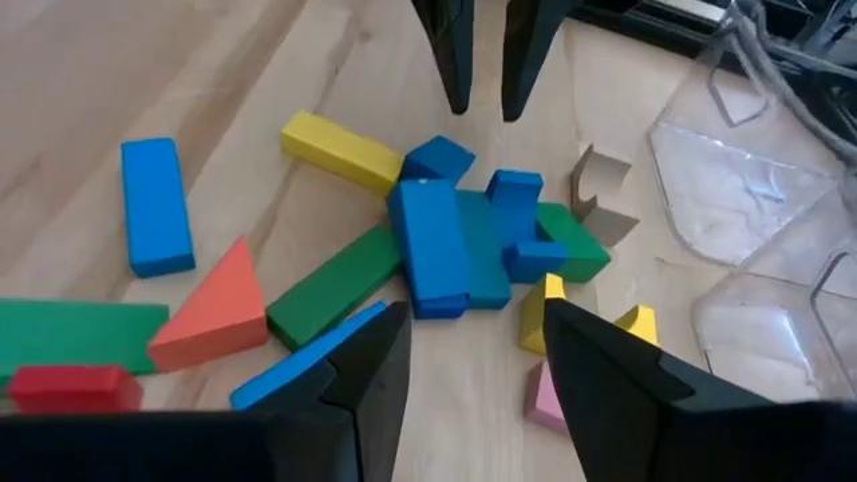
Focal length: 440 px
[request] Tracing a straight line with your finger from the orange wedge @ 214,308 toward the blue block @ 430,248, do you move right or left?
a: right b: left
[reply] a
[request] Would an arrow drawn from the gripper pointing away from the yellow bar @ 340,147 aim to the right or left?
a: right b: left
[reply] a
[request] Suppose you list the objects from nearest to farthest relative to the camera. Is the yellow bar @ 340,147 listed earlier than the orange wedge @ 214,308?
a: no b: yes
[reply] a
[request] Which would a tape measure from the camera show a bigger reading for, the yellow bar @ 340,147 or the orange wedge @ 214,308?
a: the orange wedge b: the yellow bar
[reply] b
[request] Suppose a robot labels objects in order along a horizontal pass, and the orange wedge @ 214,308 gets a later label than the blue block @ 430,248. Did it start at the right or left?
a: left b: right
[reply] b
